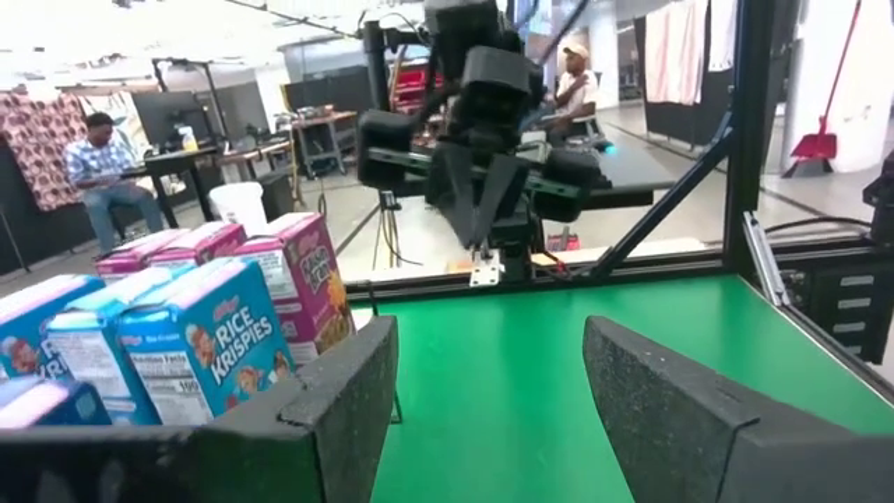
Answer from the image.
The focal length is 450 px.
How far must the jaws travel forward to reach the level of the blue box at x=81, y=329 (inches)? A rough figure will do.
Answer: 4 inches
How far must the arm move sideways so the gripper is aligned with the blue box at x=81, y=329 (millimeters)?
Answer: left: 202 millimeters
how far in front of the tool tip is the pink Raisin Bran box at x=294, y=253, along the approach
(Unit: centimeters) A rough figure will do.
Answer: 21 centimeters
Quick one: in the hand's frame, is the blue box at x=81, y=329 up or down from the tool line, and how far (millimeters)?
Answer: down: 59 millimeters
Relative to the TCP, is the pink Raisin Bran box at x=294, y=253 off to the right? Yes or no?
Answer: no
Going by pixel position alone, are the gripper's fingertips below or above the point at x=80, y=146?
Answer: below
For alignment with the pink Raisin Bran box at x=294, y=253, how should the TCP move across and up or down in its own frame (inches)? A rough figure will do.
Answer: left: 5 inches / down: 2 inches
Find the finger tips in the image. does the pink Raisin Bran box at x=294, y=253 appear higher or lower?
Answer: higher
